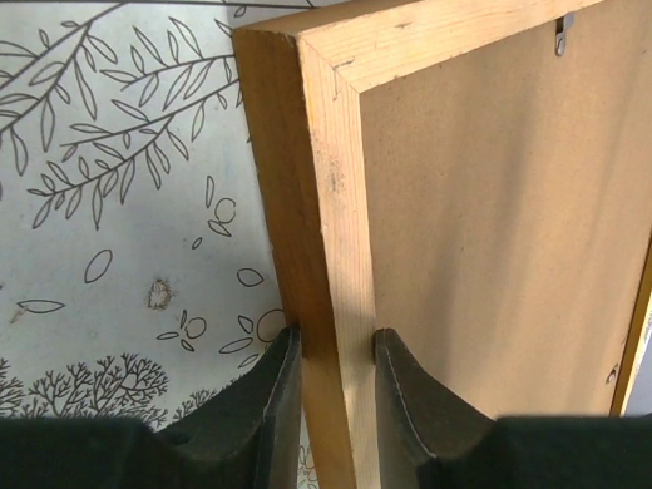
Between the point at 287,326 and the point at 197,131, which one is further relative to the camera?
the point at 287,326

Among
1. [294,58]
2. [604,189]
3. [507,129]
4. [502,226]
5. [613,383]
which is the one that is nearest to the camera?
[294,58]

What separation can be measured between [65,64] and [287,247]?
61 mm

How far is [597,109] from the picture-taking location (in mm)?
250

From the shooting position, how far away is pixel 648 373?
641 mm

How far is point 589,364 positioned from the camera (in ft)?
1.257

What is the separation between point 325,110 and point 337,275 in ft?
0.128

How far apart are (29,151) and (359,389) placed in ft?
0.331

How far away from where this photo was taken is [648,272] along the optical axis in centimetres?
41.8

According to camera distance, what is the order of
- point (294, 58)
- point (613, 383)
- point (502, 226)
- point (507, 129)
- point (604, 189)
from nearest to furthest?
point (294, 58) < point (507, 129) < point (502, 226) < point (604, 189) < point (613, 383)

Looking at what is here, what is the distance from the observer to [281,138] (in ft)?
0.383

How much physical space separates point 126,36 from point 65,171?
0.026 m

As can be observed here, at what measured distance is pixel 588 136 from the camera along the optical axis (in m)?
0.251

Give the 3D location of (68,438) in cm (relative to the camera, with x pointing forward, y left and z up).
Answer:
(3.4, 1.6, -1.2)

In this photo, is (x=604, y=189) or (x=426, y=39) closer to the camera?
(x=426, y=39)

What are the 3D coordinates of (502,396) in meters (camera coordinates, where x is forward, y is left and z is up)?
(0.268, -0.090, -0.078)

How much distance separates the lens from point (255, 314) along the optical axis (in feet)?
0.459

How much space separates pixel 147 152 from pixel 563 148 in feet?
0.626

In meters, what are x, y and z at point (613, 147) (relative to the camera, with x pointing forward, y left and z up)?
(0.282, -0.154, 0.052)

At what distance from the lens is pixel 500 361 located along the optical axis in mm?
253

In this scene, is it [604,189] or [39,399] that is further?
[604,189]

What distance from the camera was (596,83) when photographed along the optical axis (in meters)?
0.238

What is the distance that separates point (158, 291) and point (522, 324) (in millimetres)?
196
